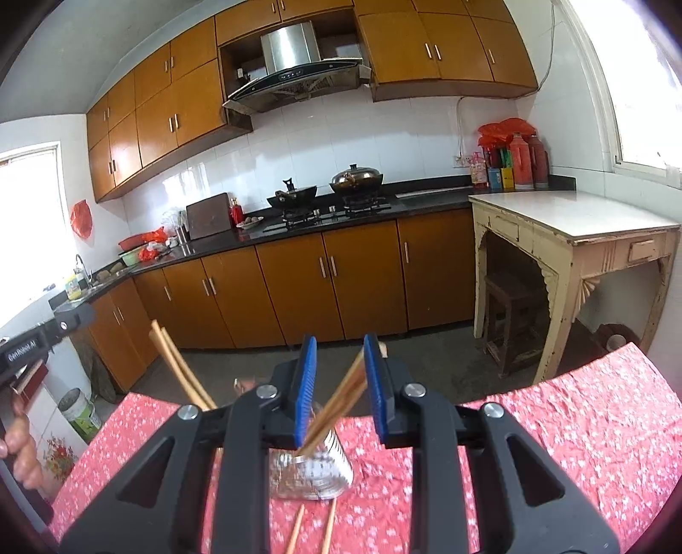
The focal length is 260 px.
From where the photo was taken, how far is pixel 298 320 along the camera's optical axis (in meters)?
1.474

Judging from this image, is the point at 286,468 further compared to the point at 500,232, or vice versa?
the point at 500,232

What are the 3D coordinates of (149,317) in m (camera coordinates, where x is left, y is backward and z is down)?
(1.463, -1.612, 0.304)

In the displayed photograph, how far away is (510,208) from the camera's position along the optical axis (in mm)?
718

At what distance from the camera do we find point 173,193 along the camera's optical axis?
5.870 feet

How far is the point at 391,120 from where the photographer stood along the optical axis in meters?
1.483

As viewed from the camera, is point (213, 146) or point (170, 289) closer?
point (170, 289)

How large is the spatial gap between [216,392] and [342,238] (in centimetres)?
111.6

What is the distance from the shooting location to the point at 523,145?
3.617 ft

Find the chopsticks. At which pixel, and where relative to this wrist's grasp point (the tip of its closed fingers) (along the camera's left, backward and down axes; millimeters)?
[337,407], offset (3, -75, 73)

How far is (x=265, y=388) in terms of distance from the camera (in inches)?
3.05

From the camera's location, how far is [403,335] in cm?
149.3

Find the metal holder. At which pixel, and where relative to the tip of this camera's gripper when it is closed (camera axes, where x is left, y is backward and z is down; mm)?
[316,475], offset (27, -94, 176)

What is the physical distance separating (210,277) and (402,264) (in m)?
1.082

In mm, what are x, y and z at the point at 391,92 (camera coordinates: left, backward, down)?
(-305, -1257, -1108)

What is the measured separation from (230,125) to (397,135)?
106.6 centimetres

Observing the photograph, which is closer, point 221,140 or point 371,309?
point 371,309

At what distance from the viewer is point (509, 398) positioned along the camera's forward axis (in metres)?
0.319

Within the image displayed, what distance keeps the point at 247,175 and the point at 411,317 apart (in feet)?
4.793
